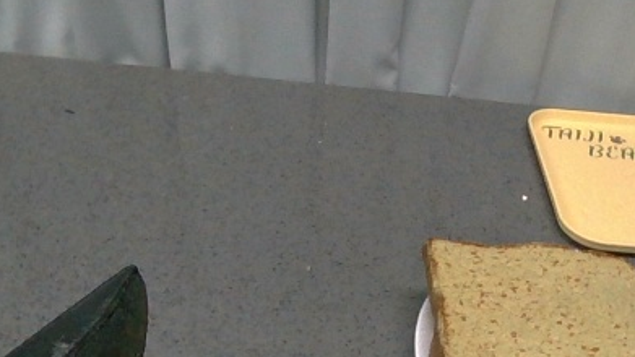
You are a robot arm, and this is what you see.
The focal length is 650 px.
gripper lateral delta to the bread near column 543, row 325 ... right: 0.097 meters
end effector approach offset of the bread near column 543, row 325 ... 0.193 meters
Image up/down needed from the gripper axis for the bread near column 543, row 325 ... down
